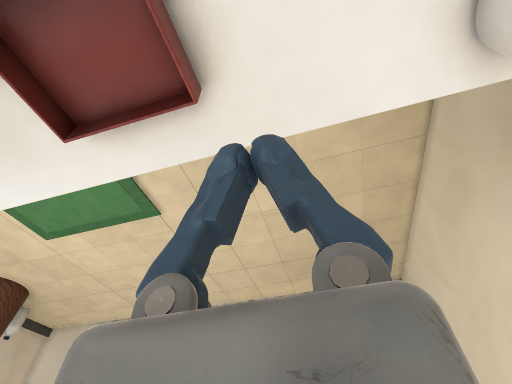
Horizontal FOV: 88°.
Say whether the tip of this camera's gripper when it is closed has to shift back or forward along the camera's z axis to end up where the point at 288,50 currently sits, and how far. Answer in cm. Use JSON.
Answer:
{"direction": "forward", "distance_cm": 9.0}

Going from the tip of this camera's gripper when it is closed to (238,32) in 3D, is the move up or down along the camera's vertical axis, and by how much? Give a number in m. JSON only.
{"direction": "up", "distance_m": 0.106}

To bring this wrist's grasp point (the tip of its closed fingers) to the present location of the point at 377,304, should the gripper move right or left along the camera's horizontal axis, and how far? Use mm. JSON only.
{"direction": "right", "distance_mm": 21}

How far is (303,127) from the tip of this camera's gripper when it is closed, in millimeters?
154

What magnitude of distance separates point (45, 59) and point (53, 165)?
120mm

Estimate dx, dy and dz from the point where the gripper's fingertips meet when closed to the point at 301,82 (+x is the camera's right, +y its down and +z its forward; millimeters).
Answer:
(40, -79, 108)

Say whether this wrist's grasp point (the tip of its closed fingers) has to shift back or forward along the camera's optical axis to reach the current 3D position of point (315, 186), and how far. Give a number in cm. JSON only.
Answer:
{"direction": "back", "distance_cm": 3.4}

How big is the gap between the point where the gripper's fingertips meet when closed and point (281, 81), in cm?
13.6

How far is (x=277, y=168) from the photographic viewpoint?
9.9 cm

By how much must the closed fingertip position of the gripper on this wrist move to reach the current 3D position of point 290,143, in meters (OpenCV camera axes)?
(0.167, -0.218, 1.159)

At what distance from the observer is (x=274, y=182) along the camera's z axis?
0.094 metres

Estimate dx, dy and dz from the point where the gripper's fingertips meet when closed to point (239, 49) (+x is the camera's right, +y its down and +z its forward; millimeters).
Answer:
(-12, -98, 89)

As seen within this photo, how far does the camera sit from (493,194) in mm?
903

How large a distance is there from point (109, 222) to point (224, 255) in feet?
2.589

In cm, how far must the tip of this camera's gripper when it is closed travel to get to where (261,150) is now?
1.8

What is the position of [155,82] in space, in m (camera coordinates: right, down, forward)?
(-0.085, -0.093, 0.225)

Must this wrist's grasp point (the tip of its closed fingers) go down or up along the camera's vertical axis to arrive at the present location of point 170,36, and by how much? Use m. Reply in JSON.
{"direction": "up", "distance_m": 0.094}

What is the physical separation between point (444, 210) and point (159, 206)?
1496 mm

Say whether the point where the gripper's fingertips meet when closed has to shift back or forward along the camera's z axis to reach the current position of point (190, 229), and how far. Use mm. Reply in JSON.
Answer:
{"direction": "back", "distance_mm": 31}

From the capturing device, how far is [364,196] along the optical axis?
1.544 meters
